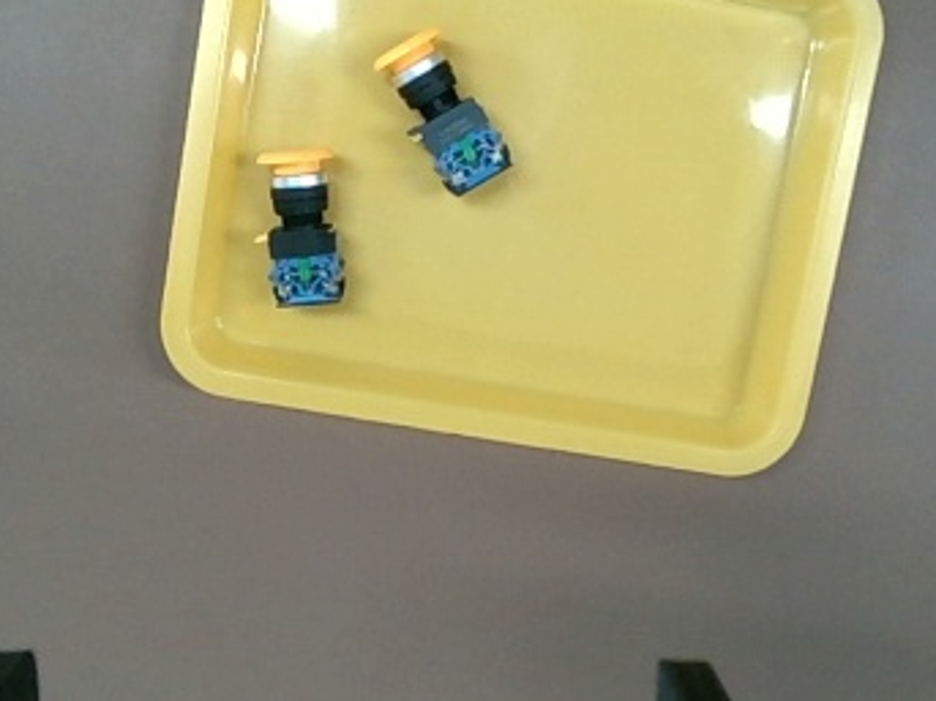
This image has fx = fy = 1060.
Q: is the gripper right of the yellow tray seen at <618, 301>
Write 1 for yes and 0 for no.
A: 0
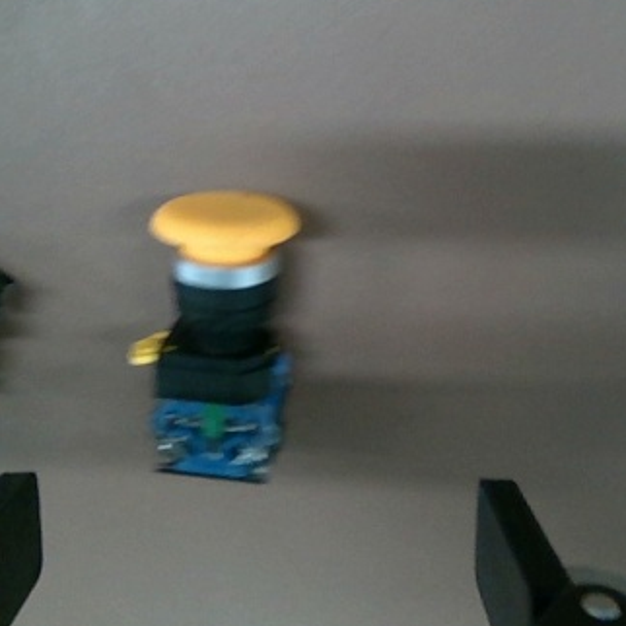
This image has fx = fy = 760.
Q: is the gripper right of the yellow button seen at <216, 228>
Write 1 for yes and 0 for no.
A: 1
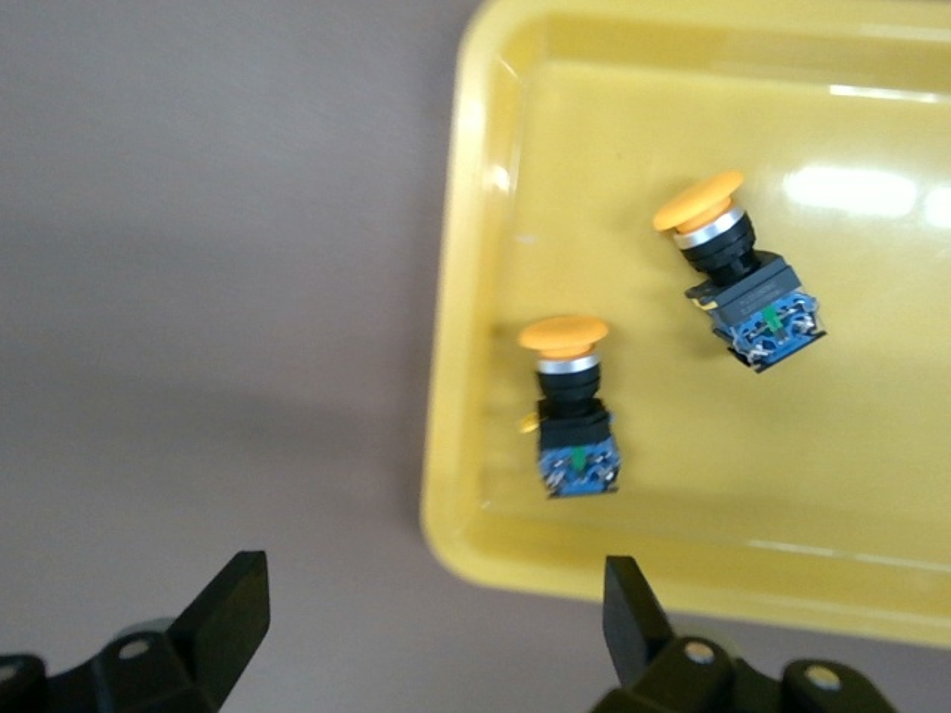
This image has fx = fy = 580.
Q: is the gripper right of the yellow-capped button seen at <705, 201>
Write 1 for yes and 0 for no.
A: 0
